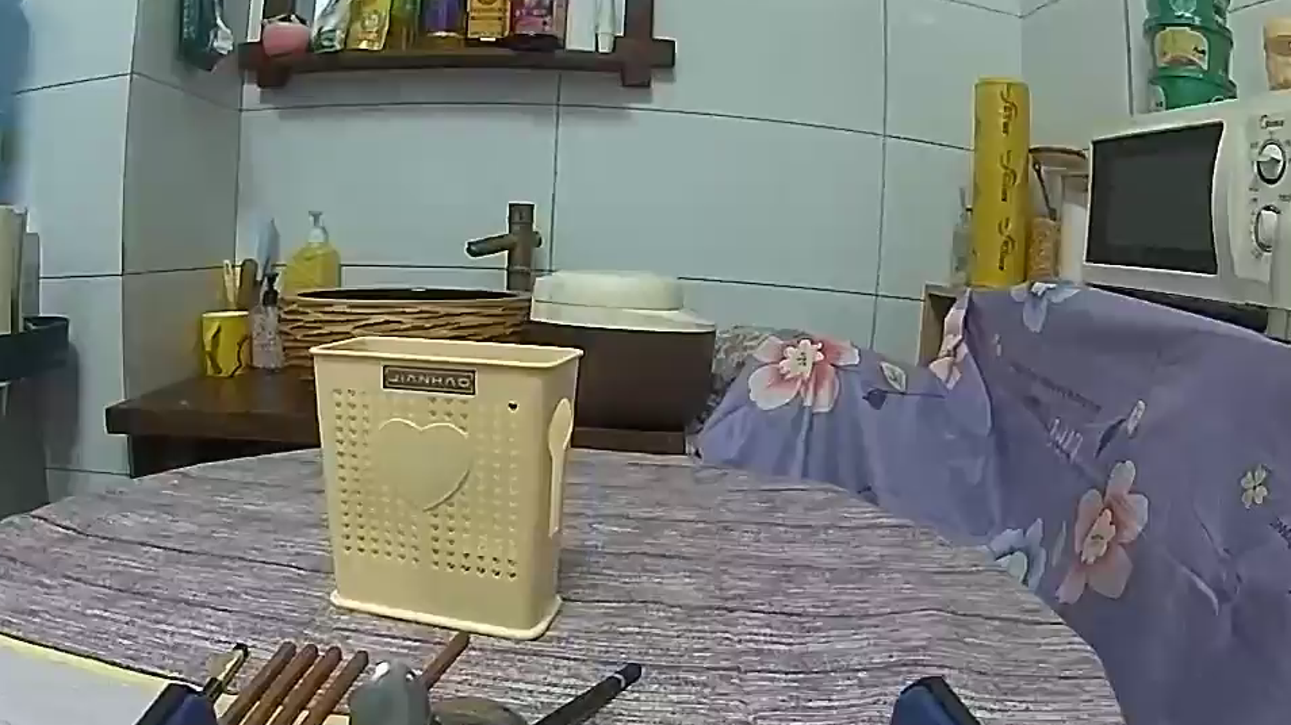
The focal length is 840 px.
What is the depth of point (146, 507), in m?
0.633
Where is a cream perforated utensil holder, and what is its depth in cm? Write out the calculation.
Location: (443, 440)
Edges: (323, 478), (564, 494)
Span in pixels = √((564 − 323)² + (494 − 478)²) = 242 px
True span ≈ 13.9 cm
Distance from the camera = focal length × true span ÷ span in pixels = 840 × 13.9 ÷ 242 = 48.2 cm
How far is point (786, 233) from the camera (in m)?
1.422
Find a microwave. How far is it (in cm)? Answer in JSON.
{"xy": [1179, 190], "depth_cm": 79.2}
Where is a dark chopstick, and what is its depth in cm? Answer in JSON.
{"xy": [623, 678], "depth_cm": 40.5}
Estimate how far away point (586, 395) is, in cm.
101.7
